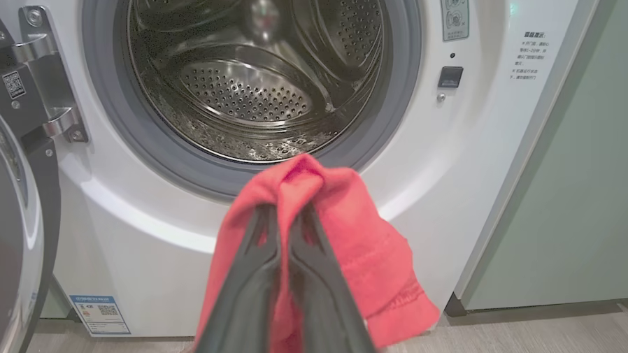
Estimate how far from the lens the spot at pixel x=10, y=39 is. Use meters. The camera is 0.27 metres from the spot at pixel x=10, y=39.
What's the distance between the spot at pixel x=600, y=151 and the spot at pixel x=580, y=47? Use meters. About 0.15 metres apart.
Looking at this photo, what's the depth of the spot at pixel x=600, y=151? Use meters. It's roughly 0.43 metres from the lens.
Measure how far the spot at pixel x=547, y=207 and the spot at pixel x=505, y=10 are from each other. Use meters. Approximately 0.29 metres.
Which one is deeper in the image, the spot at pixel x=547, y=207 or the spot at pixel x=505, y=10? That's the spot at pixel x=547, y=207.
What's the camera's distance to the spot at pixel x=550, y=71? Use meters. 0.37 metres from the camera.
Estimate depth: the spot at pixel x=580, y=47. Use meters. 0.35 metres, roughly.
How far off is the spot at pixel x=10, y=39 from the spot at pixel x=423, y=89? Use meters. It comes to 0.39 metres.
